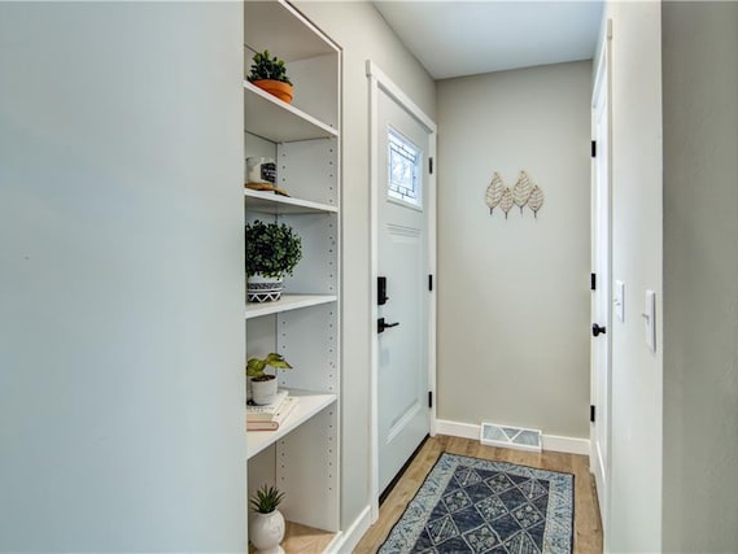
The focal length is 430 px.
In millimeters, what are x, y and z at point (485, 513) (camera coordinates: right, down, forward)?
(567, 1144, 2088)

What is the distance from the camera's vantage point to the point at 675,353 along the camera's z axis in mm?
749

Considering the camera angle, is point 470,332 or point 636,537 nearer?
point 636,537

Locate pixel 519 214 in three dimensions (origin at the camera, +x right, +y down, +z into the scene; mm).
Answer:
(992, -410, 2829)

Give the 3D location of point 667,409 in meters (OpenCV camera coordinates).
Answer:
(0.53, 0.23, 0.75)

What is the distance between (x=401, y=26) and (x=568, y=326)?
79.3 inches

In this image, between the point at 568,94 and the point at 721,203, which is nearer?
the point at 721,203

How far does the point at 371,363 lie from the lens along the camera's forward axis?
80.2 inches

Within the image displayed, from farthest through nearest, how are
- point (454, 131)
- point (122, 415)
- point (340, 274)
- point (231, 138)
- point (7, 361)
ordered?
point (454, 131) > point (340, 274) > point (231, 138) > point (122, 415) > point (7, 361)

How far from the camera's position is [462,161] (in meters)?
2.95

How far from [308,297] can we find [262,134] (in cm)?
66

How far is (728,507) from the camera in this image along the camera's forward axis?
0.73 m

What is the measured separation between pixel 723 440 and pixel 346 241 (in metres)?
1.36

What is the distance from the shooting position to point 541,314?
279cm

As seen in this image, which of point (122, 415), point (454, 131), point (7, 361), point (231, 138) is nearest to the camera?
point (7, 361)

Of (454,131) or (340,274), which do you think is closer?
(340,274)

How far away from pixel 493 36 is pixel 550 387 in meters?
2.14

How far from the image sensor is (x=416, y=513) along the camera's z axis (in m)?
2.12

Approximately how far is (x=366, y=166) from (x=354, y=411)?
43.0 inches

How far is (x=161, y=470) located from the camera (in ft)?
2.43

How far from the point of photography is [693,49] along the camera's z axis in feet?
2.41

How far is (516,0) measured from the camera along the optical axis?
2043 mm

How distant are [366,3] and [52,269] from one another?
1942mm
